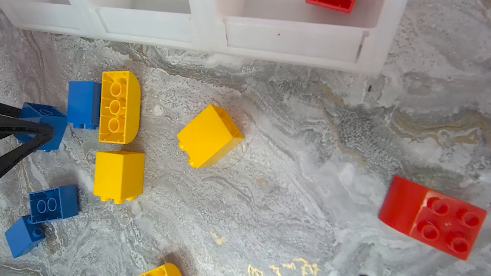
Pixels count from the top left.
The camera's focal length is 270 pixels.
Give your best guess for how wide the red lego at pixel x=438, y=219 is.

3.1 centimetres

How long would a straight line from the red lego at pixel x=438, y=219 to the small yellow lego at pixel x=119, y=166 be?

24.3 centimetres

I'm trying to figure out if the small yellow lego at pixel x=119, y=166 or the red lego at pixel x=438, y=219 is closer to the camera. Which?

The red lego

